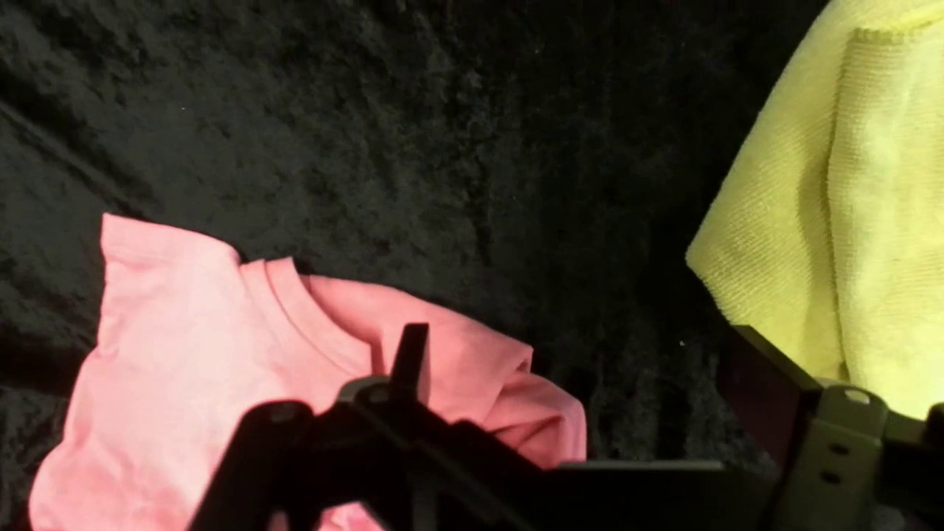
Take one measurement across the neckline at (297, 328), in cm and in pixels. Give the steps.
Actual size ≈ 2.1 cm
Edges: (282, 342), (321, 307)
Size in pixels = √((321 − 282)² + (342 − 307)²) = 52 px
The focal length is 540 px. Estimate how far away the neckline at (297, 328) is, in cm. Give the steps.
Depth = focal length × actual size / size in pixels = 540 × 2.1 / 52 = 21.8 cm
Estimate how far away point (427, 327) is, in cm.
15.3
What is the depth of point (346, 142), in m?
0.224
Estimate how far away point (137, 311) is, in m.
0.240
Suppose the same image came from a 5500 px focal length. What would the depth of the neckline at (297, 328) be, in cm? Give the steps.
Depth = focal length × actual size / size in pixels = 5500 × 2.1 / 52 = 222.1 cm
